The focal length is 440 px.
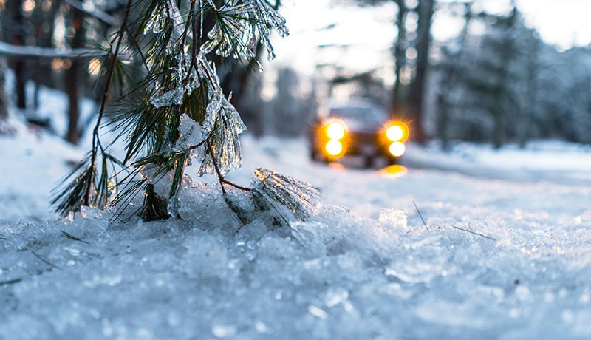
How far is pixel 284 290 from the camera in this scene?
3.78 ft

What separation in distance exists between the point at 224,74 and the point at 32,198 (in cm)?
230

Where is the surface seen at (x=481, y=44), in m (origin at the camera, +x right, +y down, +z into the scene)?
(9.23, -6.22, 22.02)

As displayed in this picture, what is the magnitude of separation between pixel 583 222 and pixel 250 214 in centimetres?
184

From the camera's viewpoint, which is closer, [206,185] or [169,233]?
[169,233]

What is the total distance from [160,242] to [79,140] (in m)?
8.67

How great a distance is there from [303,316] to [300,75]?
61348 millimetres

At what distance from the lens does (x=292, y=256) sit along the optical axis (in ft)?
4.34

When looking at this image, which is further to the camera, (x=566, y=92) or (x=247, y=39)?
(x=566, y=92)

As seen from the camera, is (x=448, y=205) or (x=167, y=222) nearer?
(x=167, y=222)

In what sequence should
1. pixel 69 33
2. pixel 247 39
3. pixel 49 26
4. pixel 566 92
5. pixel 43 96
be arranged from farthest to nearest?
pixel 566 92, pixel 43 96, pixel 49 26, pixel 69 33, pixel 247 39

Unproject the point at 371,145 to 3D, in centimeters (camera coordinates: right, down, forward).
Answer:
(142, -45, 830)

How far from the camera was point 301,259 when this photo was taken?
1.31m

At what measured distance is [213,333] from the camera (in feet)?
3.14

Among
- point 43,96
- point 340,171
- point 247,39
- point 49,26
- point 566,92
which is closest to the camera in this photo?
point 247,39

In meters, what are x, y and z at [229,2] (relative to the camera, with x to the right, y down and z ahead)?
(-0.26, -0.66, 1.74)

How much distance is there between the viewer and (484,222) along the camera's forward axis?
2006 millimetres

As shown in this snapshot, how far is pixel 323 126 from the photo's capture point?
858 centimetres

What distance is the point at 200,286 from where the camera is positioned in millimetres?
1166

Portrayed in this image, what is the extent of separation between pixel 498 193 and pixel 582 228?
6.69 ft

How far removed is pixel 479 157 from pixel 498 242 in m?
13.6

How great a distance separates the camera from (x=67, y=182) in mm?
4828

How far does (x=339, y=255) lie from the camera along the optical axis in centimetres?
135
